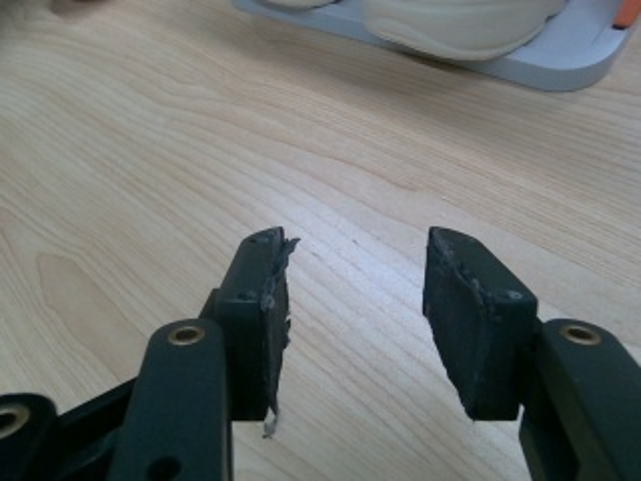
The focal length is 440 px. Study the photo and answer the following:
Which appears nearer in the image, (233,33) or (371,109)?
(371,109)

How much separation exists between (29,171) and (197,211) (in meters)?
0.131

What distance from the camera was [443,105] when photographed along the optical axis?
206 millimetres

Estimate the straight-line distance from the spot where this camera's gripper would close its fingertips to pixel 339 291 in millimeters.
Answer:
64

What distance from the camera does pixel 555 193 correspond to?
6.70 inches

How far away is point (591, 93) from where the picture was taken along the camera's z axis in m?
0.188

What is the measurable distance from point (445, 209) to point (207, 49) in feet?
0.629

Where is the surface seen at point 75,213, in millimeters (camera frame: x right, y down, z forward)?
(-133, -15, 236)

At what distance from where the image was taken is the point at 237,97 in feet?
0.810

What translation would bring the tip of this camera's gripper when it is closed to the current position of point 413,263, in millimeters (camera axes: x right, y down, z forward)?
(28, 3, 59)

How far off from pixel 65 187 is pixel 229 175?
0.105 meters

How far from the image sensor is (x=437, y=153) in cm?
19.3

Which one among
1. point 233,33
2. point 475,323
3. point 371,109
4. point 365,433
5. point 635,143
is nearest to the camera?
point 475,323

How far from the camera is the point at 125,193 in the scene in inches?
9.19

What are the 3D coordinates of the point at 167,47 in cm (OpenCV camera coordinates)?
(-10.2, -12.9, 29.0)

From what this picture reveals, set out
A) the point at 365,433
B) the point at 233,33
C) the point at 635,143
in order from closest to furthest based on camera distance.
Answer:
the point at 365,433 → the point at 635,143 → the point at 233,33

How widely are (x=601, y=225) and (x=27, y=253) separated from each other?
10.66 inches

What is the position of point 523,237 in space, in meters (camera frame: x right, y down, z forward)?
(0.077, -0.001, 0.165)

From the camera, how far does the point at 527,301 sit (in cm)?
7.1

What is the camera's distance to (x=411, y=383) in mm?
151

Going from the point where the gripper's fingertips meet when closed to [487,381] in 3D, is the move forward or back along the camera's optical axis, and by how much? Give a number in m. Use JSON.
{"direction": "back", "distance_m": 0.036}

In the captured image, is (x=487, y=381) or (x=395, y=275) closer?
(x=487, y=381)

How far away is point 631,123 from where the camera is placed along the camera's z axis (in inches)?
6.93

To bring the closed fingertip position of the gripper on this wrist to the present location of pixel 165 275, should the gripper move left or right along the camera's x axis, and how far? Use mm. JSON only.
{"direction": "left", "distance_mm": 81}

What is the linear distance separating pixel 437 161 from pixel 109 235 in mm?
165

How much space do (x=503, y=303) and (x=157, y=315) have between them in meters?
0.159

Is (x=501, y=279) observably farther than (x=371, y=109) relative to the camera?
No
